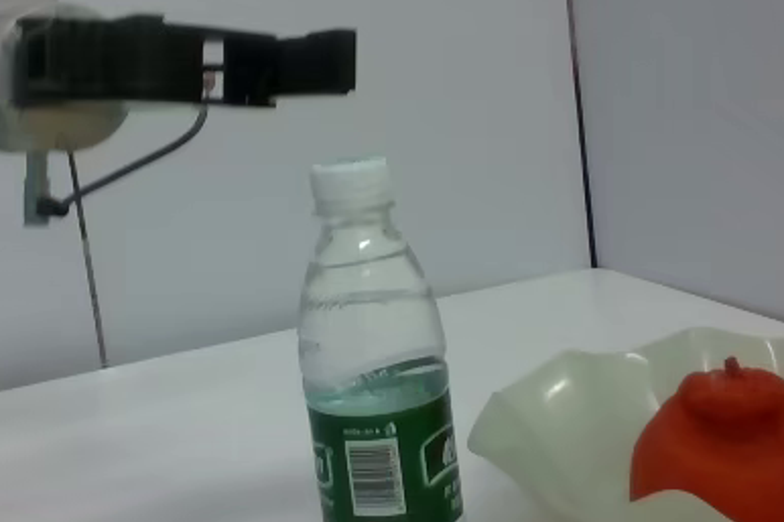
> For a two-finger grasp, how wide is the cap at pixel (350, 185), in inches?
0.8 inches
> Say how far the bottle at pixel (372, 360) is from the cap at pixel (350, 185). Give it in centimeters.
6.9 centimeters
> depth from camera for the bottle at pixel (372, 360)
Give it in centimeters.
48.0 centimeters
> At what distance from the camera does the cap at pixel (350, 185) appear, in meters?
0.478 meters
